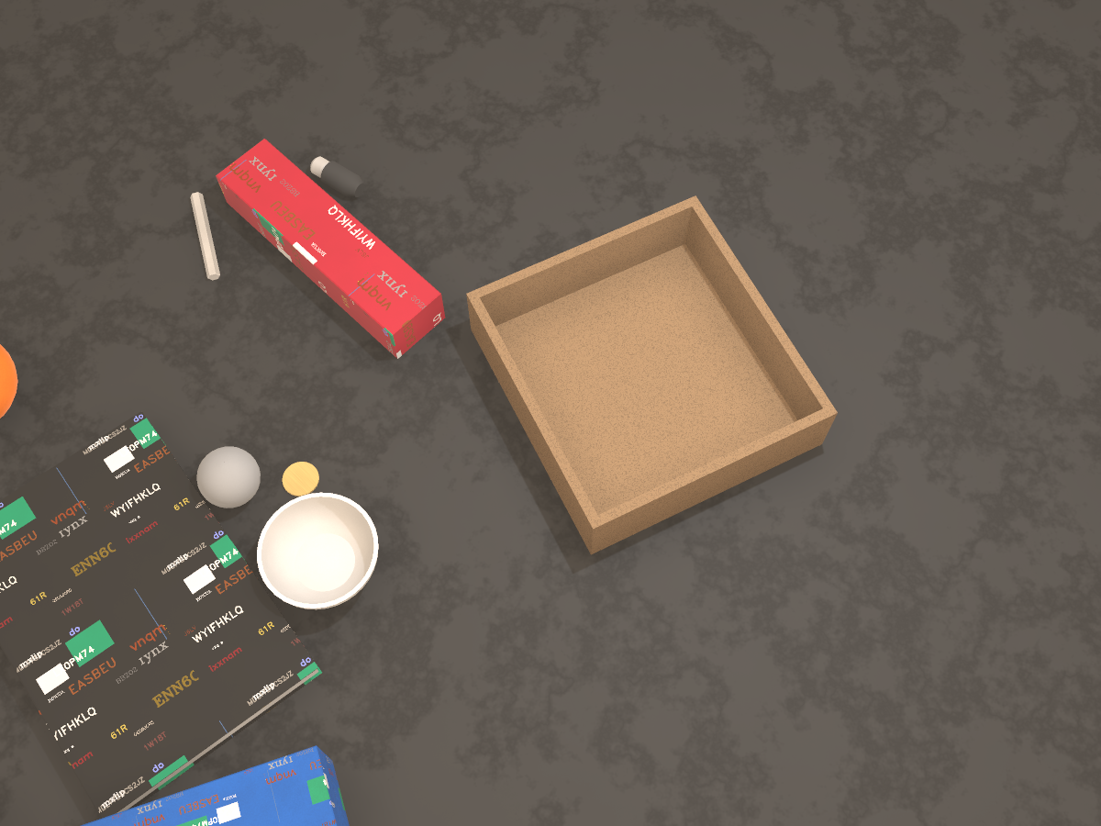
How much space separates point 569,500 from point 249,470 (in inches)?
8.67

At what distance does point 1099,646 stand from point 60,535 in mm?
707

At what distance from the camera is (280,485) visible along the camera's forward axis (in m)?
0.876

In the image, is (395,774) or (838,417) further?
(838,417)

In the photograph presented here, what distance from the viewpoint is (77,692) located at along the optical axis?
79.9cm

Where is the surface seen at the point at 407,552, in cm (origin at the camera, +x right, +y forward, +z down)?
(-9.9, 85.4, 9.7)

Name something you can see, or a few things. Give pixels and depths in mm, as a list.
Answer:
- box (332, 248): 914 mm
- bowl (317, 551): 851 mm

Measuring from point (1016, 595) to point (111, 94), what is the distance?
2.639 ft

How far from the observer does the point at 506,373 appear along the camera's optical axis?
862 millimetres

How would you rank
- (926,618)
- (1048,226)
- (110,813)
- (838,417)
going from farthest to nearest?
(1048,226) → (838,417) → (926,618) → (110,813)

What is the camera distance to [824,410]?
2.752ft

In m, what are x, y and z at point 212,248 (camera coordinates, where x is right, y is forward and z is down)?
(-0.261, 0.951, -0.127)

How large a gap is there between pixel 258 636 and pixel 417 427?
186 mm

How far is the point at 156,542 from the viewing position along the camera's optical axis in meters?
0.841

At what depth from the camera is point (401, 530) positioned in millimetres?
861

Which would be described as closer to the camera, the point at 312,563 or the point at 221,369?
the point at 312,563

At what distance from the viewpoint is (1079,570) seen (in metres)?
0.847

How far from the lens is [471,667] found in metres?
0.821
